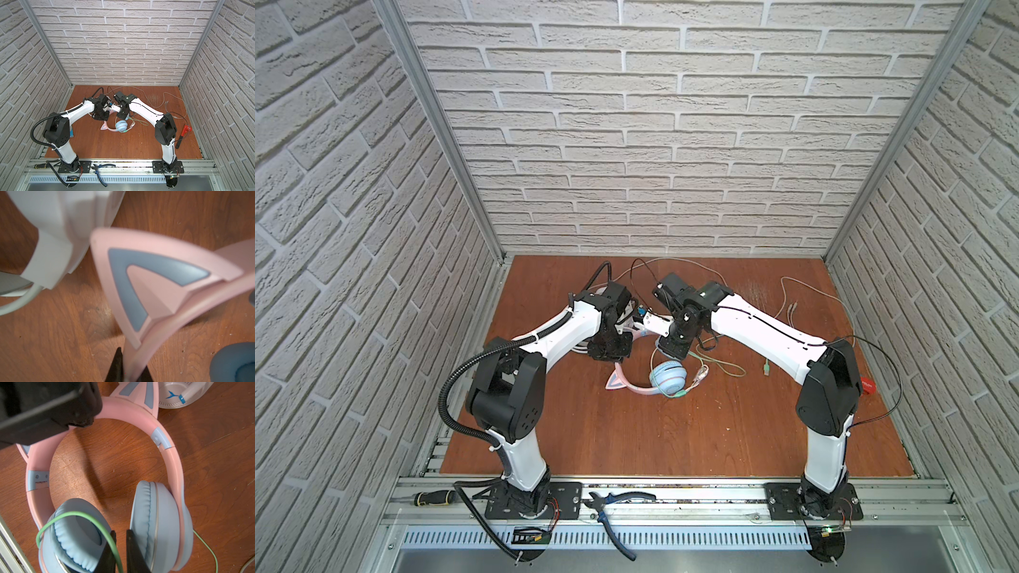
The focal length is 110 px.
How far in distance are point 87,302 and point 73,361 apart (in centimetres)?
10.1

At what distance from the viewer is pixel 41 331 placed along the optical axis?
0.468 feet

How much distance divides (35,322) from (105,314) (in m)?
0.088

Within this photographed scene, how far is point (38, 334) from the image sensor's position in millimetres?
143

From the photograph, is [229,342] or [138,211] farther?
[229,342]

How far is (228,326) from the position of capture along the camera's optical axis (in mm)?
199

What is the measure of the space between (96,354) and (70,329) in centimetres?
5.9

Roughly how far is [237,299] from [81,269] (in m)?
0.251

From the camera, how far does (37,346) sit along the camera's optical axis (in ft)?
0.487

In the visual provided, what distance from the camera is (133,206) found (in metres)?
0.114

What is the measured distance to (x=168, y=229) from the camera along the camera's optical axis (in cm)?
12.7

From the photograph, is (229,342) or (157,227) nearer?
(157,227)

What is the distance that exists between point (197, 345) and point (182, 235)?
0.190m

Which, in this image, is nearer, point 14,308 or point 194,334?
point 14,308

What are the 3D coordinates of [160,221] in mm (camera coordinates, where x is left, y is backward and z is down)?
(-37, -122, -68)

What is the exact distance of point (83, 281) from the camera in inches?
5.13

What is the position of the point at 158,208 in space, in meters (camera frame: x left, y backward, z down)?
(-0.034, -0.118, -0.079)

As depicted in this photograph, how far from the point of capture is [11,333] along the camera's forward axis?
0.137 metres

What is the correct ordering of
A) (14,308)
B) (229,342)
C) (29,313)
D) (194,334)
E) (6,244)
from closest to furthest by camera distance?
(14,308), (6,244), (29,313), (194,334), (229,342)

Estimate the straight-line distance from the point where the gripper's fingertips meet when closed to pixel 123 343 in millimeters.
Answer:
84

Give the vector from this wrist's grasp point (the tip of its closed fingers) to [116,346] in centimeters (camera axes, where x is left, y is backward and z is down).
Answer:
(1.8, -7.8, 3.6)

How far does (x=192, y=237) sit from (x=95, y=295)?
0.140 m

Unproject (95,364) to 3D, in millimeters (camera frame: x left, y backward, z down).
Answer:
(53, -176, 121)

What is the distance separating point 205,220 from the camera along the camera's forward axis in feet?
0.426

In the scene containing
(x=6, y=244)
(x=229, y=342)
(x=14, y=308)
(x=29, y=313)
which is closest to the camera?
(x=14, y=308)

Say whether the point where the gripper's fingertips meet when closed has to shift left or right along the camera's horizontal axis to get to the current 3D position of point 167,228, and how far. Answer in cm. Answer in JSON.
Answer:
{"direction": "right", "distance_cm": 4.6}

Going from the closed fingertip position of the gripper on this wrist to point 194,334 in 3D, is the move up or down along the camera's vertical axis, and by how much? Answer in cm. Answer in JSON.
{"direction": "down", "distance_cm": 2.8}
